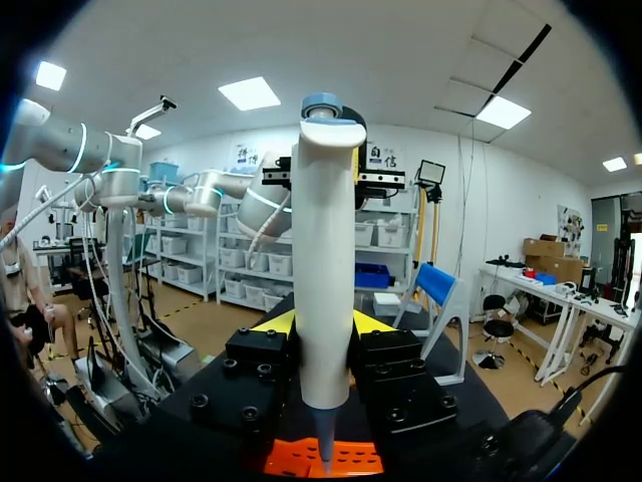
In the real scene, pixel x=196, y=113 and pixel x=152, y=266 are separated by 266cm, point to point.
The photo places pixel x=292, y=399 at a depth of 34cm.
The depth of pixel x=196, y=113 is 229cm.
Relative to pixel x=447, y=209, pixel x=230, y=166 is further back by 50cm.
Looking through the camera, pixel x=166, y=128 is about 250cm away.
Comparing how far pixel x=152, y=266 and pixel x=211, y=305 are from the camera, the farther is pixel x=152, y=266.
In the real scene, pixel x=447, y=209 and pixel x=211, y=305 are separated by 339cm, point to point.
